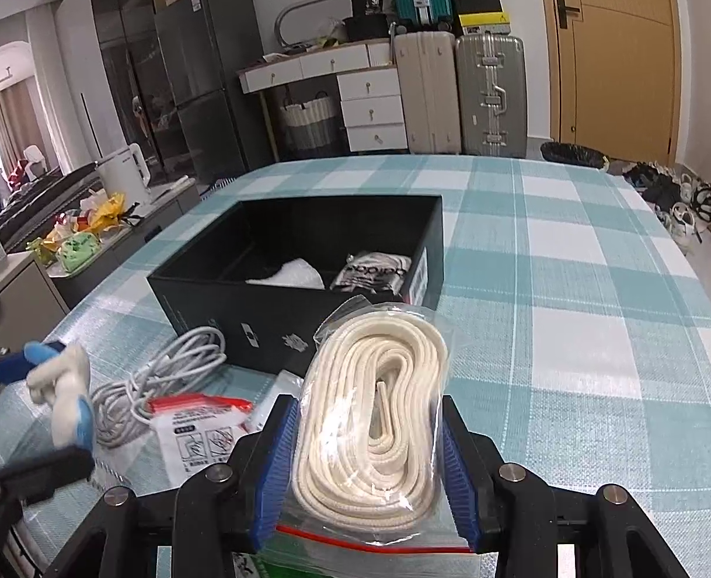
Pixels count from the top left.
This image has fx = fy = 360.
| the spot at pixel column 593, row 341/the spot at pixel column 477, row 128 closer to camera | The spot at pixel column 593, row 341. |
